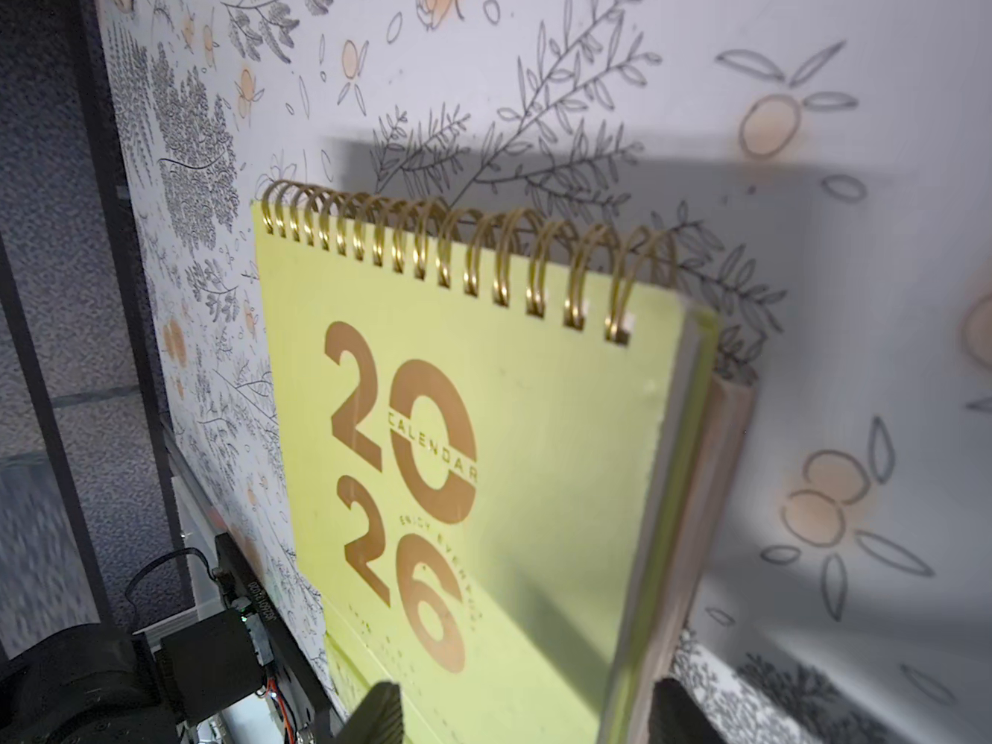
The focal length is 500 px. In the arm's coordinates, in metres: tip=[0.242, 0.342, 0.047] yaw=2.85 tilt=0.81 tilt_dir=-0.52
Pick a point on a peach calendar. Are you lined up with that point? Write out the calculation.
Peach calendar: at (703, 560)
Where the gripper would land if lowered straight down: (552, 683)
Error right in the picture ≈ 0.016 m
Error up in the picture ≈ 0.023 m
Picture right, in the arm's axes = (cos(yaw), sin(yaw)) = (cos(2.85), sin(2.85)) = (-0.958, 0.287)
Picture up, in the arm's axes = (-sin(yaw), cos(yaw)) = (-0.287, -0.958)
Move = error right * picture right + error up * picture up = 0.016 * (-0.958, 0.287) + 0.023 * (-0.287, -0.958) = (-0.022, -0.017) m
Target = tip + move = (0.242, 0.342) + (-0.022, -0.017) = (0.220, 0.325) m
Distance to move = sqrt((-0.022)^2 + (-0.017)^2) = 0.028 m
Lined up (within 0.02 m)? 0.028 >= 0.02, so no
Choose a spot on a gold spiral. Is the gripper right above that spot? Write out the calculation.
Gold spiral: at (471, 275)
Where the gripper would land if lowered straight down: (552, 683)
Error right in the picture ≈ -0.019 m
Error up in the picture ≈ 0.074 m
Picture right, in the arm's axes = (cos(yaw), sin(yaw)) = (cos(2.85), sin(2.85)) = (-0.958, 0.287)
Picture up, in the arm's axes = (-sin(yaw), cos(yaw)) = (-0.287, -0.958)
Move = error right * picture right + error up * picture up = -0.019 * (-0.958, 0.287) + 0.074 * (-0.287, -0.958) = (-0.003, -0.076) m
Target = tip + move = (0.242, 0.342) + (-0.003, -0.076) = (0.239, 0.266) m
Distance to move = sqrt((-0.003)^2 + (-0.076)^2) = 0.076 m
Lined up (within 0.02 m)? 0.076 >= 0.02, so no
